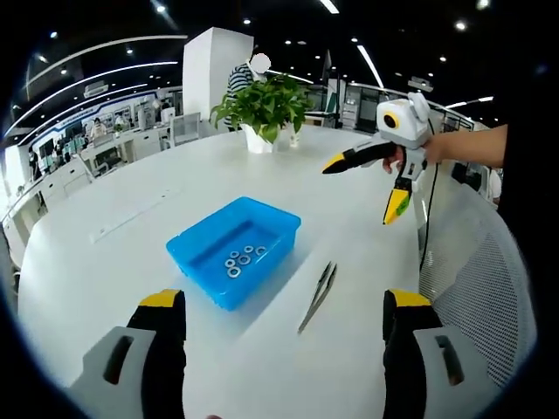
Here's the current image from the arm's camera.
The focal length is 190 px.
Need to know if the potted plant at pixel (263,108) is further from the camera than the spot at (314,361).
Yes.
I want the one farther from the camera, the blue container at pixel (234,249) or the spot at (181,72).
The spot at (181,72).
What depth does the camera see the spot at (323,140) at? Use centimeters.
107.4 cm.
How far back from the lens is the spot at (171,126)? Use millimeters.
1871 mm.
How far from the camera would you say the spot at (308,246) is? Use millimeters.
298 mm.
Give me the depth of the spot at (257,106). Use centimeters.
58.3 cm.
